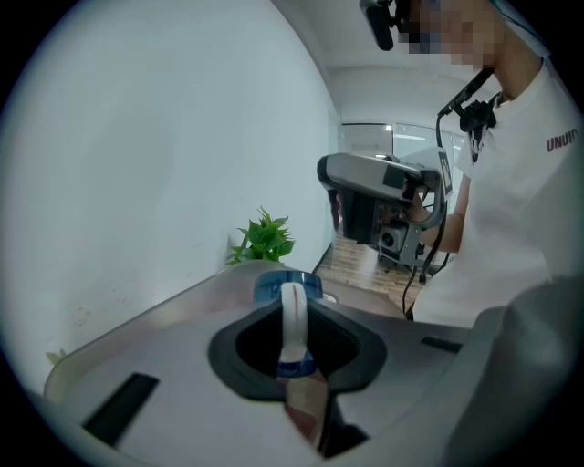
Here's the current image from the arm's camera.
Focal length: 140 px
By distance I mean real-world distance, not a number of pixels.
how far apart the spot at pixel (355, 210) and the spot at pixel (285, 235)
Answer in a sentence.

The Euclidean distance from the spot at pixel (355, 210) to the spot at pixel (285, 235) measures 28.9 centimeters.

Out of the spot at pixel (235, 226) and the spot at pixel (336, 335), which is closer in? Answer in a sentence.

Of the spot at pixel (235, 226) and the spot at pixel (336, 335), nearest the camera position is the spot at pixel (336, 335).

how far away is the spot at pixel (210, 171) from the camera in this shot
Answer in a sentence.

The spot at pixel (210, 171) lies at roughly 34.3 centimeters from the camera.

